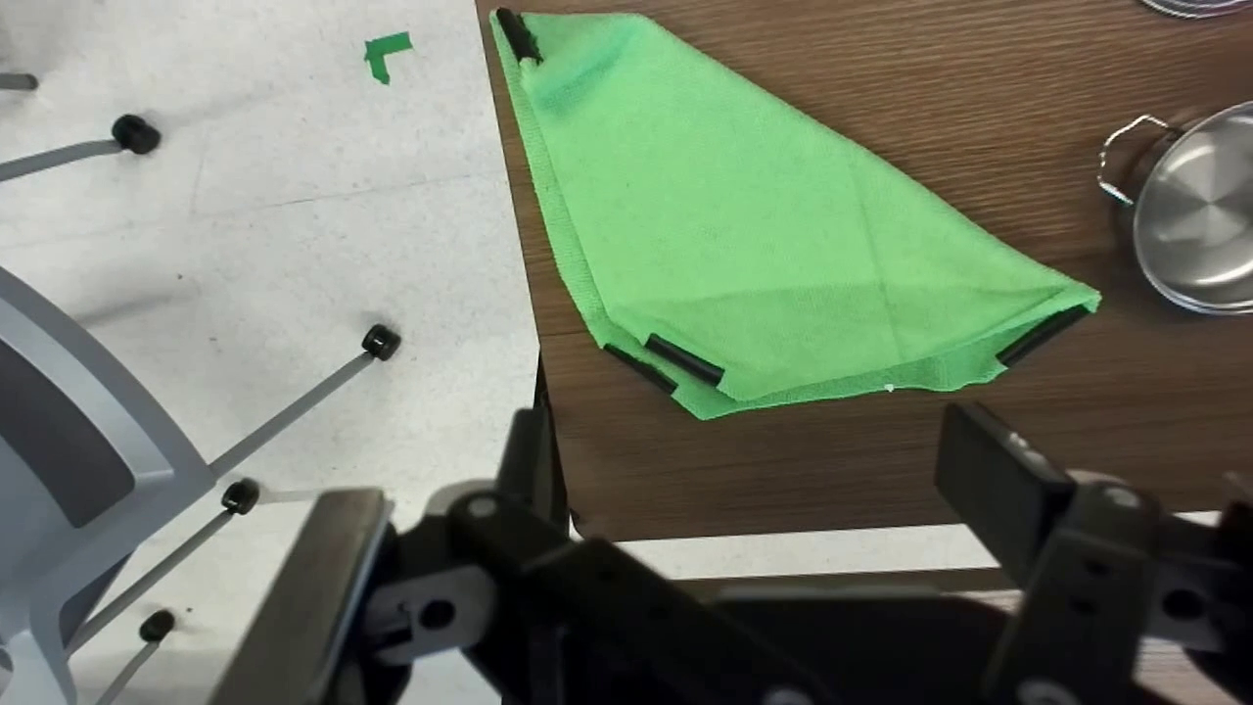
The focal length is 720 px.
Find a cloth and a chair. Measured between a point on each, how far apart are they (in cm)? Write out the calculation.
Cloth: pixel (743, 224), depth: about 38.8 cm
Chair: pixel (89, 471), depth: about 79.2 cm
Gap across the image: about 68.3 cm
Depth gap = 79.2 - 38.8 = 40.4 cm
Straight-line distance = sqrt(gap across the image^2 + depth gap^2) = sqrt(68.3^2 + 40.4^2) = 79.4 cm
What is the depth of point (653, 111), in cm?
37.9
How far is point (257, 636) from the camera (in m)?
0.084
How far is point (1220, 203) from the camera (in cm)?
34.5
